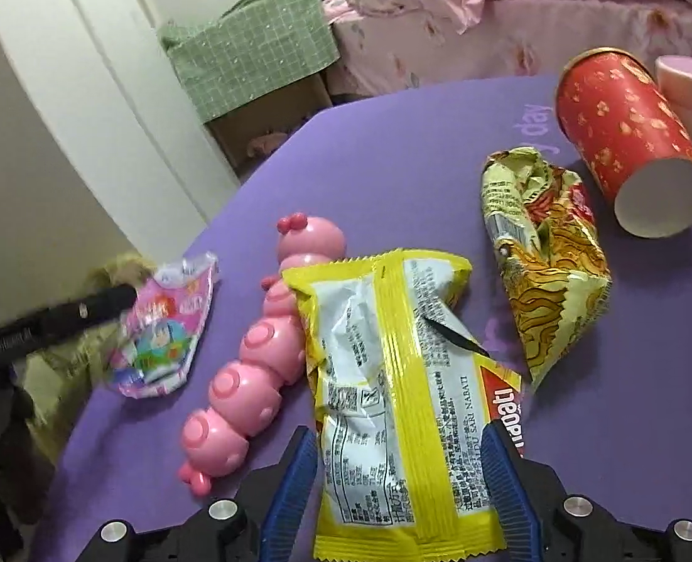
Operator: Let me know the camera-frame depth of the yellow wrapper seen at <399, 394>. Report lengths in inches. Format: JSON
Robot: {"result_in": 4.6}
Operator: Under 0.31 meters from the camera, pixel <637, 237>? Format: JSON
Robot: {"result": true}
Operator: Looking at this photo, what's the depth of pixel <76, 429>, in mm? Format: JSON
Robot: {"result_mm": 235}
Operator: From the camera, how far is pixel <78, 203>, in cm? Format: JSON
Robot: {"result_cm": 38.0}
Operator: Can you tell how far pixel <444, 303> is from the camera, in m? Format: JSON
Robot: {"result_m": 0.137}
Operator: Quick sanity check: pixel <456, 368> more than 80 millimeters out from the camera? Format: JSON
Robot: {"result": true}
